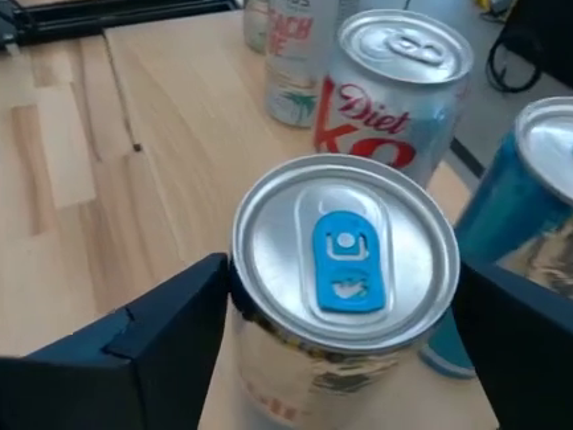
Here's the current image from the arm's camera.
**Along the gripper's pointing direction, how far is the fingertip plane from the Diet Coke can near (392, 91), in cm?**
Around 7.1 centimeters to go.

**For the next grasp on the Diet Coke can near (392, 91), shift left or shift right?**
That's right.

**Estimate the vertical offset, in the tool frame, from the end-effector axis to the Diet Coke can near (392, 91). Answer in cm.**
In the gripper frame, the vertical correction needed to align with the Diet Coke can near (392, 91) is 3.5 centimeters up.

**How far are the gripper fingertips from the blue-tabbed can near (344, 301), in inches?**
The fingertips are 0.9 inches from the blue-tabbed can near (344, 301).

